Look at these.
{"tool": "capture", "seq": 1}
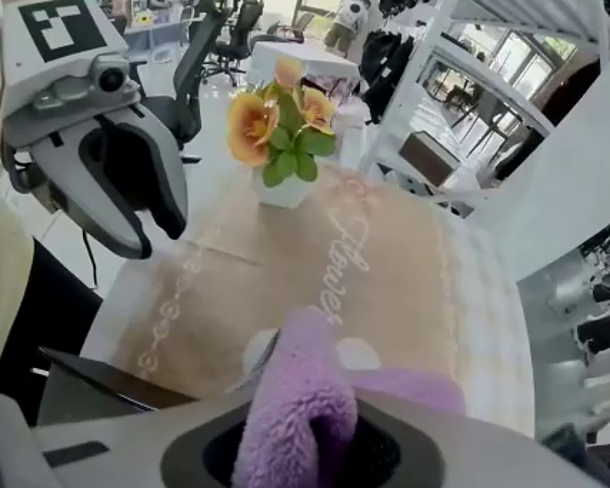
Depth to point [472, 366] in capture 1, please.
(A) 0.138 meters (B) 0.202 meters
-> B
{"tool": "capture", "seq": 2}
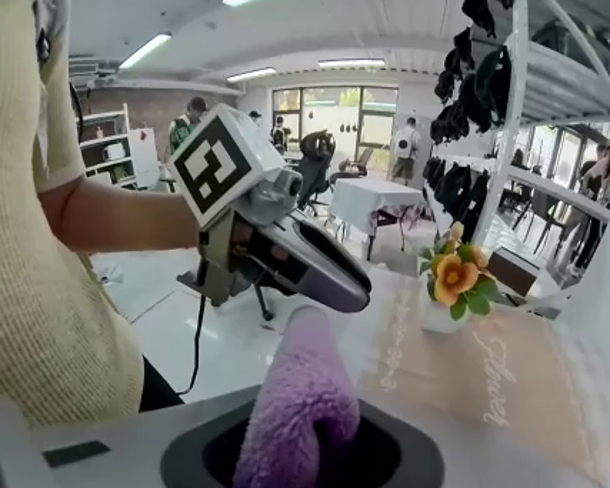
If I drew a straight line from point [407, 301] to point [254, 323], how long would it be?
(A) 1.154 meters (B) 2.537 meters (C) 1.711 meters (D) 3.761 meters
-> A
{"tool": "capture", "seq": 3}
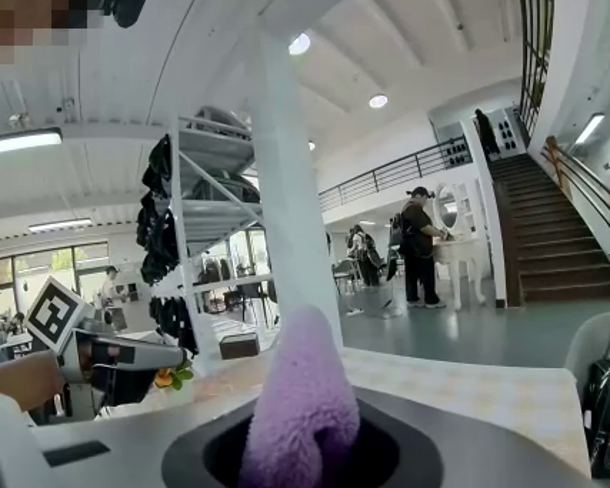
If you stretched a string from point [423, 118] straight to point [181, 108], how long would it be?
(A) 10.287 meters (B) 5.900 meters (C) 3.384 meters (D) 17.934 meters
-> B
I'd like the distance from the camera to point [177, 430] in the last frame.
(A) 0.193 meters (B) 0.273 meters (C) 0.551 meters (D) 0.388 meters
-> B
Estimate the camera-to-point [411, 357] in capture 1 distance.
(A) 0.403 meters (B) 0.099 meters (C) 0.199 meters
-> C
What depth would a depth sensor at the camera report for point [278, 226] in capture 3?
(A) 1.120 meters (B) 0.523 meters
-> A
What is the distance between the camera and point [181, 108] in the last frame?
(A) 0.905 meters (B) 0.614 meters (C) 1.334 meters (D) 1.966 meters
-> D
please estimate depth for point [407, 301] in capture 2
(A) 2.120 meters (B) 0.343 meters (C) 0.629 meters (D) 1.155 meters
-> B
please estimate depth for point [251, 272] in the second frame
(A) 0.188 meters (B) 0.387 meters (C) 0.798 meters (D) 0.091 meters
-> A
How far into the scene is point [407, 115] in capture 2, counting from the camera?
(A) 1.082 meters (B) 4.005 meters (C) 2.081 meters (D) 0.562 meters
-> B
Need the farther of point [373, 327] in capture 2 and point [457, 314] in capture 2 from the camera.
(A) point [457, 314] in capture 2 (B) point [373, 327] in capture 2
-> B
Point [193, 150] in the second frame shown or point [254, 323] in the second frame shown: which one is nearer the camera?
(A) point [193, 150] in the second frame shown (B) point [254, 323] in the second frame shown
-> A
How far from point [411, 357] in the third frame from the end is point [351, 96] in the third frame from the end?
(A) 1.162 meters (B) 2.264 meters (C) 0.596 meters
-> B
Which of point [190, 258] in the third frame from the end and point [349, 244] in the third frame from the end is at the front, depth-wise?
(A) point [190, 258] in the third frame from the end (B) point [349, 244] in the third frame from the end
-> A
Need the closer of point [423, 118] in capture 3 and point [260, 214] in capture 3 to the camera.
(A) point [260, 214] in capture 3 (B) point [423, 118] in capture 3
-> A
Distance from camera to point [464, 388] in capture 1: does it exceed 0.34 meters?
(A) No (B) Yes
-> A
